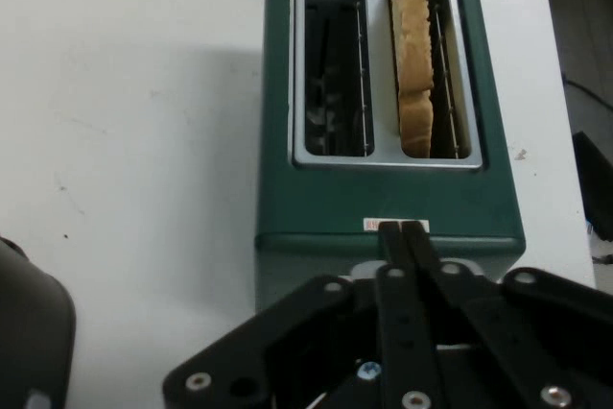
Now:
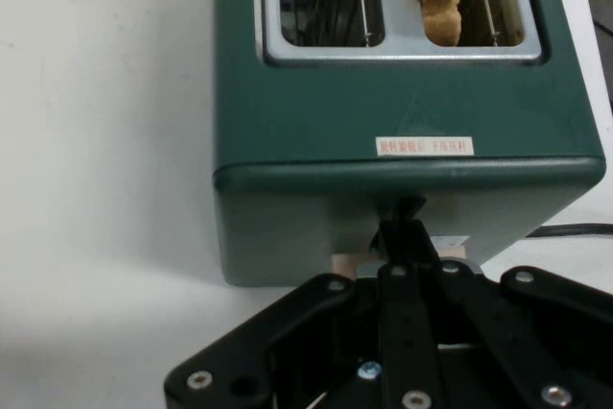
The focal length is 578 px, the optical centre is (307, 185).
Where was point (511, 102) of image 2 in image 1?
[458, 197]
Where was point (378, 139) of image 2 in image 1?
[365, 219]
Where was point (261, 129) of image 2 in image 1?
[287, 209]
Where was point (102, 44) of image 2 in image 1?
[173, 133]
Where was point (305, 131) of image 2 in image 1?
[316, 212]
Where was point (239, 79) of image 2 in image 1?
[275, 176]
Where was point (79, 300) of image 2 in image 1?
[145, 331]
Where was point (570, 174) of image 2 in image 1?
[497, 248]
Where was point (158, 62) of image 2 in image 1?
[216, 148]
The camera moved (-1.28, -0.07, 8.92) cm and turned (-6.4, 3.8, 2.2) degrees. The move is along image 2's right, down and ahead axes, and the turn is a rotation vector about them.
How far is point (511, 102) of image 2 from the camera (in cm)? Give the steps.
Same point in image 1: (458, 197)
Lens distortion: small
Without the rotation = (458, 197) rotated by (6.4, -3.8, -2.2) degrees = (417, 128)
Parallax in x = 417 - 511 = -94 px
Pixels from centre = 417 - 307 = 110 px
Depth = (focal length * move right - pixels from centre * move ahead) / parallax = (578 * (-1.28) - 110 * 8.92) / (-94) = (-739.84 - 981.2) / (-94) = -1721.04 / (-94) = 18.3 cm
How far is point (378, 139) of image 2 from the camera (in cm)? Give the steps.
Same point in image 1: (365, 219)
Lens distortion: small
Without the rotation = (365, 219) rotated by (6.4, -3.8, -2.2) degrees = (326, 153)
Parallax in x = 326 - 378 = -52 px
Pixels from centre = 326 - 307 = 19 px
Depth = (focal length * move right - pixels from centre * move ahead) / parallax = (578 * (-1.28) - 19 * 8.92) / (-52) = (-739.84 - 169.48) / (-52) = -909.32 / (-52) = 17.5 cm
